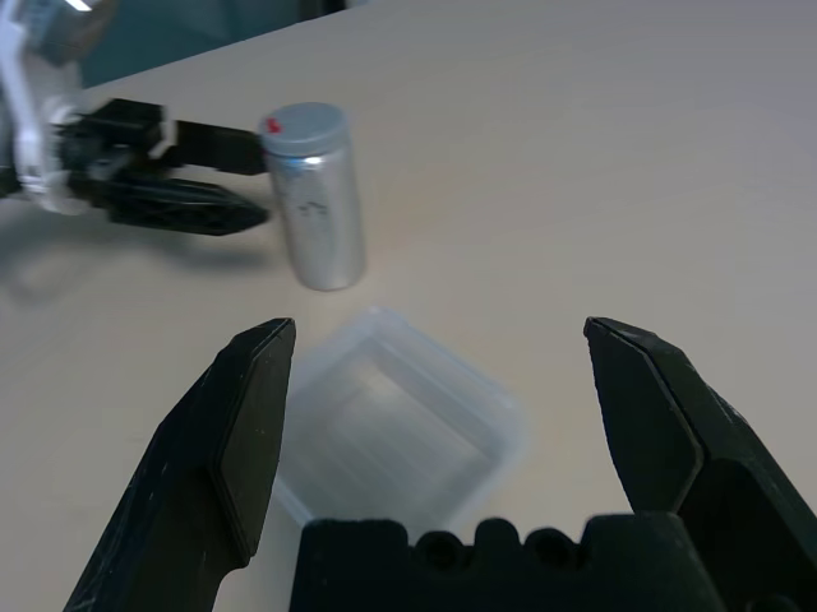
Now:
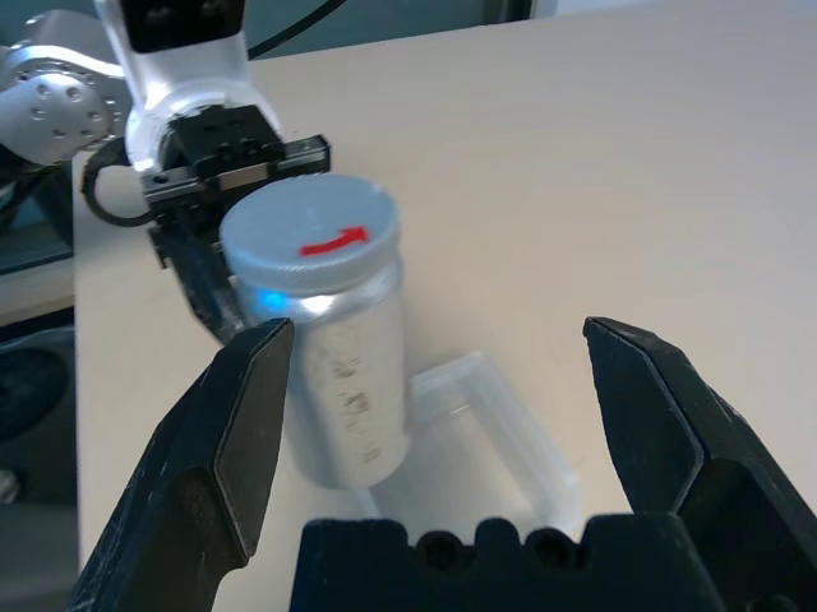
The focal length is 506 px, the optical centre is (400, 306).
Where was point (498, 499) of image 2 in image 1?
[443, 448]
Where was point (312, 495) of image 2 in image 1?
hidden
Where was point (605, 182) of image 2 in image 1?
[453, 129]
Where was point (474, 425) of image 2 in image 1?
[395, 384]
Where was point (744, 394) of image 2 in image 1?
[637, 274]
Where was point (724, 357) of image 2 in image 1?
[609, 248]
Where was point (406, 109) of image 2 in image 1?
[236, 109]
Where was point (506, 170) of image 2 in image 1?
[355, 140]
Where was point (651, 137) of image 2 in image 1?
[482, 82]
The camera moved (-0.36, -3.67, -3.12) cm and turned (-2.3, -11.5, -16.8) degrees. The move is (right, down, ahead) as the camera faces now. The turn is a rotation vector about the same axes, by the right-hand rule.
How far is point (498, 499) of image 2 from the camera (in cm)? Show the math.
In image 1: (443, 448)
Lens distortion: small
Corrected for the turn = (443, 448) rotated by (2.3, 11.5, 16.8) degrees = (504, 452)
Shift in y = 452 − 499 = -47 px
Pixels from centre = 452 − 306 = 146 px
Depth = (focal length × move down − pixels from centre × move ahead) / shift = (506 × (-3.67) − 146 × (-3.12)) / (-47) = (-1857.02 − (-455.52)) / (-47) = -1401.5 / (-47) = 29.8 cm
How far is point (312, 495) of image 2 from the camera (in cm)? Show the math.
In image 1: hidden, so can't triangulate
Depth ≈ 28.7 cm
